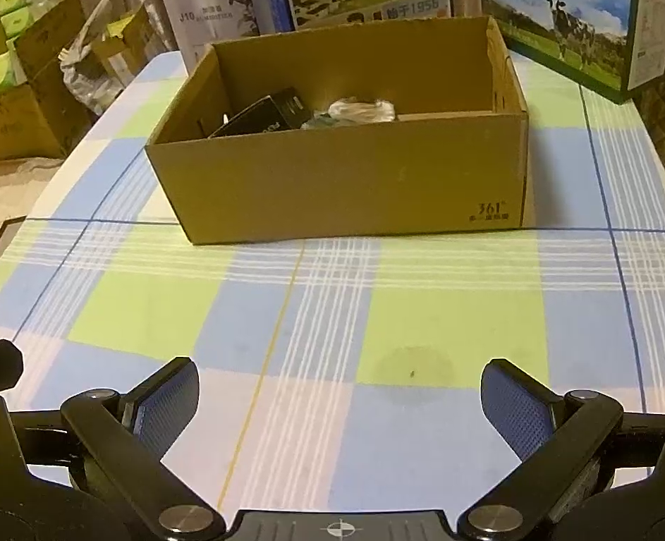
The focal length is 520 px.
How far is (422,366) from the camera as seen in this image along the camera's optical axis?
399 millimetres

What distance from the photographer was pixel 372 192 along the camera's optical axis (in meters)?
0.459

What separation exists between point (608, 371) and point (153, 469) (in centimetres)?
37.8

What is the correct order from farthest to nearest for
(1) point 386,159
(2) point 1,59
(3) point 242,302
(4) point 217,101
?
(2) point 1,59
(4) point 217,101
(3) point 242,302
(1) point 386,159

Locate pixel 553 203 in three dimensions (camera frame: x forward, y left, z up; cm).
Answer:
(49.1, -22.1, 6.5)

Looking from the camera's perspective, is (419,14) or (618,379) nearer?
(618,379)

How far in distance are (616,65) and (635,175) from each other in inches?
6.28

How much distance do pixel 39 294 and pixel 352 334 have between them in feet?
1.186

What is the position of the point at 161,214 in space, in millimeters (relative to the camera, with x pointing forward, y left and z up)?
(588, 198, 63)

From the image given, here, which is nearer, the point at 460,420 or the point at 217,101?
the point at 460,420

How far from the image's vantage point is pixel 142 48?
4.102ft

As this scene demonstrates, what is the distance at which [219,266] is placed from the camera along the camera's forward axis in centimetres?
51.4

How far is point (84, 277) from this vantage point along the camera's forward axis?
0.538 m

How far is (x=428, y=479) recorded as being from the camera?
33.5 centimetres

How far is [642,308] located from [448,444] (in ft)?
0.666

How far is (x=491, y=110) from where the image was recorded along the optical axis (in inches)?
23.93

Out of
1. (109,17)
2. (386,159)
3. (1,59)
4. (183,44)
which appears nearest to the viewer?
(386,159)

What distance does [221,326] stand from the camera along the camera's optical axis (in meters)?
0.462

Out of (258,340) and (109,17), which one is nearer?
(258,340)

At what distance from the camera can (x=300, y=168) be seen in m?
0.447

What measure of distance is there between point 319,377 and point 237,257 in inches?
6.61

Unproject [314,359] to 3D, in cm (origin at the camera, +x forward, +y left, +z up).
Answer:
(42.2, 1.4, -7.2)

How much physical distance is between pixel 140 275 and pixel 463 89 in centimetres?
42.5
